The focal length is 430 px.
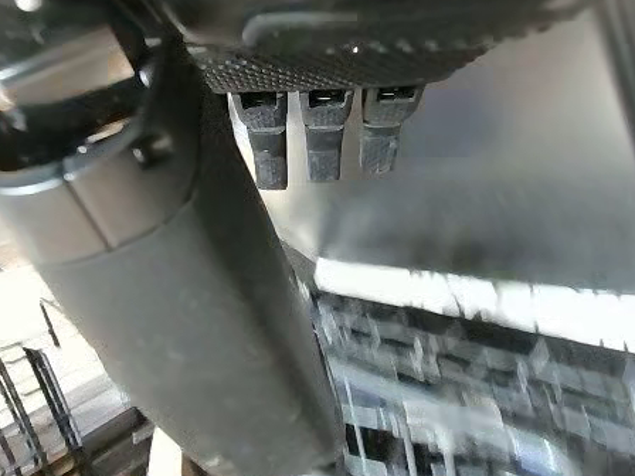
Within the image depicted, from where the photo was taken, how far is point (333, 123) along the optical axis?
0.488 feet

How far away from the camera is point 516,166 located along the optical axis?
8.46 inches

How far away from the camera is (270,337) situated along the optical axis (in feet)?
0.25

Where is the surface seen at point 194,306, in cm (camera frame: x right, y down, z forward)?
(-1.9, 1.1, 6.4)

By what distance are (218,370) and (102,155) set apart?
0.04 meters

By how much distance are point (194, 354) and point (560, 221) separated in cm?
21.1

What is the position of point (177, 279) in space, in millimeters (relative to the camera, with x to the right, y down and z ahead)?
(-20, 6, 61)

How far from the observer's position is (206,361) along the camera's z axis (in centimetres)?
6.9

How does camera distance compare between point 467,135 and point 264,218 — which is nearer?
point 264,218

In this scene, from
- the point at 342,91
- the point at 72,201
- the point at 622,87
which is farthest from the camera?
the point at 622,87

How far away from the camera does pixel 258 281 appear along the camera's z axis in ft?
0.24

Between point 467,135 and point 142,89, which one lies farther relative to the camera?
point 467,135

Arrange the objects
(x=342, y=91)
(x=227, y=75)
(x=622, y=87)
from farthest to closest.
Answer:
(x=622, y=87) → (x=342, y=91) → (x=227, y=75)

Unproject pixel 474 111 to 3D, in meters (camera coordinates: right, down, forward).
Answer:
(0.071, -0.058, 0.207)

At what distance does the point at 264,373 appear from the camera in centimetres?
7.6

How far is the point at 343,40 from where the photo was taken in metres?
0.06

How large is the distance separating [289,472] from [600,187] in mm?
187

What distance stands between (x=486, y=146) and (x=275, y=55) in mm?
171

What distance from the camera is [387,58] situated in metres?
0.07

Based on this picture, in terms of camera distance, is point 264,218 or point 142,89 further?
point 264,218

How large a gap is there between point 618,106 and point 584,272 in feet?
0.30

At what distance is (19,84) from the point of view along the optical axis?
5.2 centimetres

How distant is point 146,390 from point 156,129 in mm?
44
